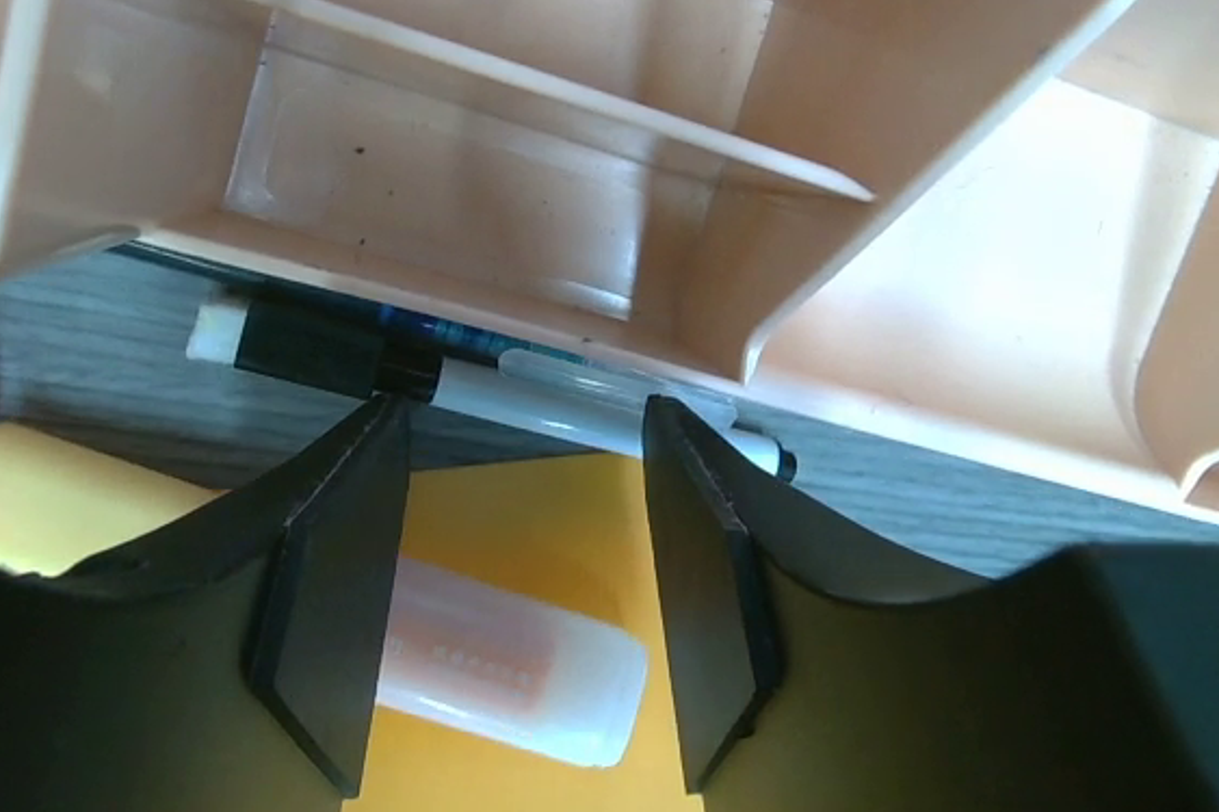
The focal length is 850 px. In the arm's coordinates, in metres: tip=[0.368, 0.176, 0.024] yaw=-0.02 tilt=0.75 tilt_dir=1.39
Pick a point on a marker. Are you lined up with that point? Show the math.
Marker: at (382, 364)
Where the gripper would land if lowered straight down: (518, 415)
Gap right in the picture ≈ -0.024 m
Gap up in the picture ≈ 0.010 m
Picture right, in the arm's axes = (cos(yaw), sin(yaw)) = (cos(-0.02), sin(-0.02)) = (1.000, -0.020)
Picture up, in the arm's axes = (-sin(yaw), cos(yaw)) = (0.020, 1.000)
Move = gap right × picture right + gap up × picture up = -0.024 × (1.000, -0.020) + 0.010 × (0.020, 1.000) = (-0.024, 0.010) m
Goal = tip + move = (0.368, 0.176) + (-0.024, 0.010) = (0.344, 0.186) m
Length of the move = √((-0.024)² + 0.010²) = 0.026 m
Lined up (within 0.02 m)? 0.026 ≥ 0.02, so no
